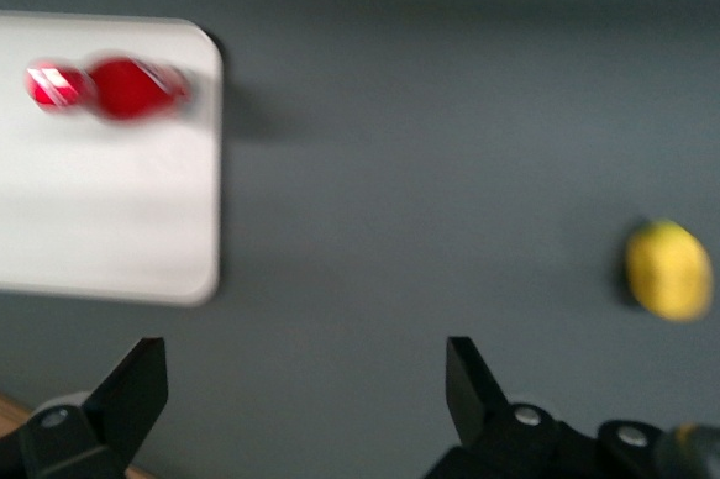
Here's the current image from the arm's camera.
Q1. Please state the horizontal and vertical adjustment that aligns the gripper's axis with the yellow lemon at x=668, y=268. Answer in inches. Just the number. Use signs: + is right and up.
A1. (11.7, -2.0)

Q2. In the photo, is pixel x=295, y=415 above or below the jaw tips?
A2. below

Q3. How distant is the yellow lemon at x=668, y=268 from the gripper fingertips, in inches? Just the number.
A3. 15.3

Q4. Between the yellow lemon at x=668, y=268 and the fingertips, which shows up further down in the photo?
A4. the fingertips

